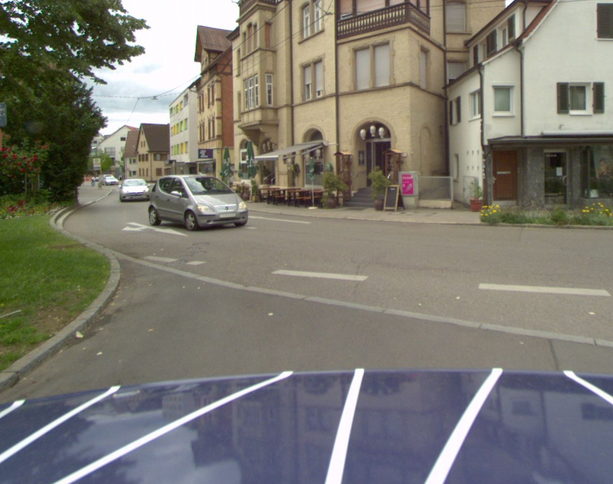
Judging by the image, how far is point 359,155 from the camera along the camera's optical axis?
18599 mm

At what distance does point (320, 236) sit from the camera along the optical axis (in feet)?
35.7

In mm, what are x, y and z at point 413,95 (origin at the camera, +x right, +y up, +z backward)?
(4555, 6146, -16148)

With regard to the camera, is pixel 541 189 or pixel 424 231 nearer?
pixel 424 231

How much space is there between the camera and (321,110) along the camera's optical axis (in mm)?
19689

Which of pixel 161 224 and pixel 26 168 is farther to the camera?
pixel 26 168

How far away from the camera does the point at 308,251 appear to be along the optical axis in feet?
29.0

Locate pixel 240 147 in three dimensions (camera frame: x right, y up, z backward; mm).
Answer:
(-4811, 7059, -30518)

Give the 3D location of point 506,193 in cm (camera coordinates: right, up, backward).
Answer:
(761, 176, -1454)

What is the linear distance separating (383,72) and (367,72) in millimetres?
892

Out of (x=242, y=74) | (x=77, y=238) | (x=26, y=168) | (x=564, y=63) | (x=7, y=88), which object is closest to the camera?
(x=7, y=88)

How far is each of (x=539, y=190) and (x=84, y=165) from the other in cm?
2087

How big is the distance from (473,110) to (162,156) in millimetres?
71415

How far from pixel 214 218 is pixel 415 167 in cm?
915

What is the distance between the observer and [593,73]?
41.6 ft

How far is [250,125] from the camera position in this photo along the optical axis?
78.9 feet

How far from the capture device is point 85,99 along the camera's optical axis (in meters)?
20.2

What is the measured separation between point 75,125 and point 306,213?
12.5m

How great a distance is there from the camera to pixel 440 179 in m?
19.4

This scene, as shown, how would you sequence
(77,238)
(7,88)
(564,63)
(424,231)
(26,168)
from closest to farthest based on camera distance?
1. (7,88)
2. (424,231)
3. (77,238)
4. (564,63)
5. (26,168)

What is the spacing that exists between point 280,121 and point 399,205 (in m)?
10.3

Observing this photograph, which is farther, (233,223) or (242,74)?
(242,74)

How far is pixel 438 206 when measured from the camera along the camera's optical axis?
15833mm
